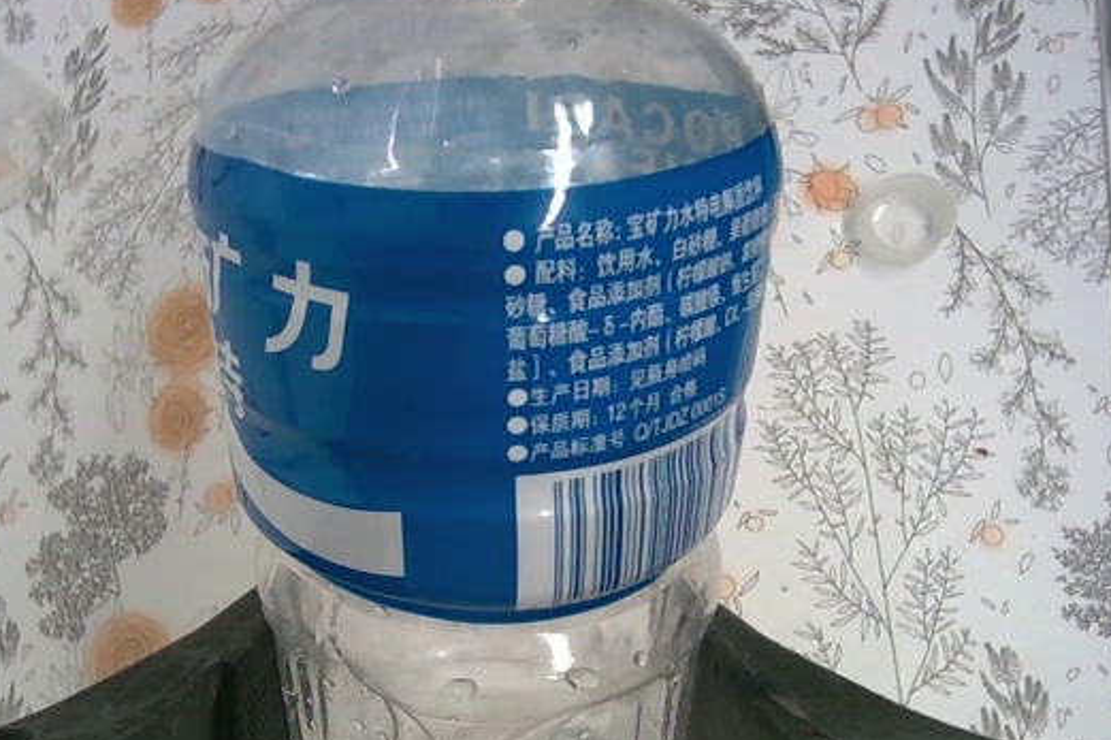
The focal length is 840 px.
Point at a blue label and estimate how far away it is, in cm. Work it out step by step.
Position in the image: (482, 384)
Opposite edges: (485, 79), (485, 617)
Span in the image = 617 - 79 = 538 px
True span ~ 5.0 cm
Distance from the camera = focal length * true span / span in the image = 840 * 5.0 / 538 = 7.8 cm
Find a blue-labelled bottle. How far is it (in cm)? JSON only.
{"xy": [489, 186], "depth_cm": 6.5}
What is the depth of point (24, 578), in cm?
36.6
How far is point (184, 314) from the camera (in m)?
0.37
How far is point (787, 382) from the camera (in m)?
0.32
